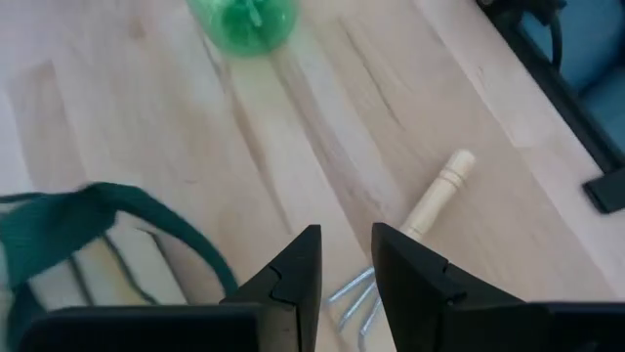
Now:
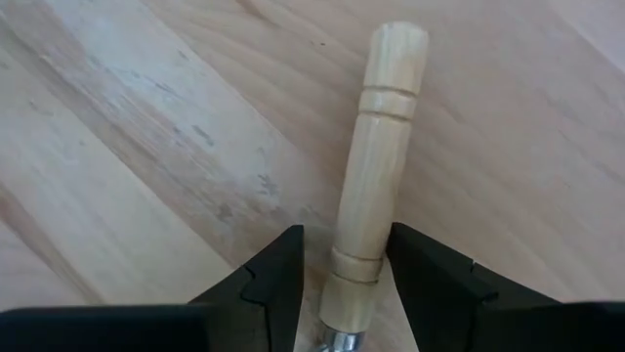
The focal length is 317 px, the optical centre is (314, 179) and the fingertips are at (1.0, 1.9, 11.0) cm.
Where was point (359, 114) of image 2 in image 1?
[437, 177]
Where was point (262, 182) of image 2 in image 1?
[374, 186]
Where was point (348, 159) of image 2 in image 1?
[424, 194]
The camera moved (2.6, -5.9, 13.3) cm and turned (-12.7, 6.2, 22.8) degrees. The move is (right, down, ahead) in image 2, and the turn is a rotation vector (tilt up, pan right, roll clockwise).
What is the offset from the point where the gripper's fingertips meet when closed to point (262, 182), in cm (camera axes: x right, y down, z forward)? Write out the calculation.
Match in image 1: (374, 186)
Lens distortion: small
Corrected for the turn = (374, 186) rotated by (12.7, -6.2, -22.8) degrees = (325, 99)
Parallax in y = 99 - 182 = -83 px
Pixels from centre = 99 - 179 = -80 px
Depth = (focal length * move down - pixels from centre * move ahead) / parallax = (317 * (-5.9) - (-80) * 13.3) / (-83) = (-1870.3 - (-1064)) / (-83) = -806.3 / (-83) = 9.7 cm
Right of the camera = (x - centre x) * depth / focal length = (262 - 314) * 9.7 / 317 = -1.6 cm
Down from the camera = (y - centre y) * depth / focal length = (182 - 179) * 9.7 / 317 = 0.1 cm
Offset = (right, down, depth) - fingertips = (-1.6, 0.1, 9.7) - (1.0, 1.9, 11.0) = (-2.6, -1.8, -1.3) cm
If I closed now, would that point be between the fingertips? no
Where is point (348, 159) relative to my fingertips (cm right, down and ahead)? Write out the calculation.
Match in image 1: (424, 194)
Lens distortion: small
Corrected for the turn = (424, 194) rotated by (12.7, -6.2, -22.8) degrees = (373, 88)
Parallax in y = 88 - 159 = -71 px
Pixels from centre = 88 - 179 = -91 px
Depth = (focal length * move down - pixels from centre * move ahead) / parallax = (317 * (-5.9) - (-91) * 13.3) / (-71) = (-1870.3 - (-1210.3)) / (-71) = -660 / (-71) = 9.3 cm
Right of the camera = (x - centre x) * depth / focal length = (348 - 314) * 9.3 / 317 = 1.0 cm
Down from the camera = (y - centre y) * depth / focal length = (159 - 179) * 9.3 / 317 = -0.6 cm
Offset = (right, down, depth) - fingertips = (1.0, -0.6, 9.3) - (1.0, 1.9, 11.0) = (0.0, -2.5, -1.7) cm
If I closed now, would that point be between the fingertips? no
